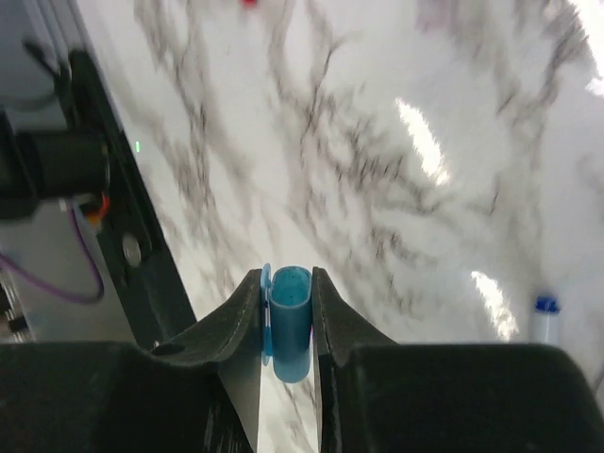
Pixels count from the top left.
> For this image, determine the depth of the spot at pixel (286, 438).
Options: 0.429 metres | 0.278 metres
0.278 metres
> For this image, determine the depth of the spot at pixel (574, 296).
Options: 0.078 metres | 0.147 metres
0.147 metres
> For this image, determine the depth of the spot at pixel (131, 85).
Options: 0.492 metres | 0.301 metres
0.301 metres
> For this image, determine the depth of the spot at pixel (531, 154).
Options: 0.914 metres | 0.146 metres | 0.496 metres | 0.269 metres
0.146 metres
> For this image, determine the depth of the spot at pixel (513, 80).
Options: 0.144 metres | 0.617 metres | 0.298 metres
0.144 metres
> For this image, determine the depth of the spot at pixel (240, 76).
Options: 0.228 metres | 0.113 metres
0.228 metres
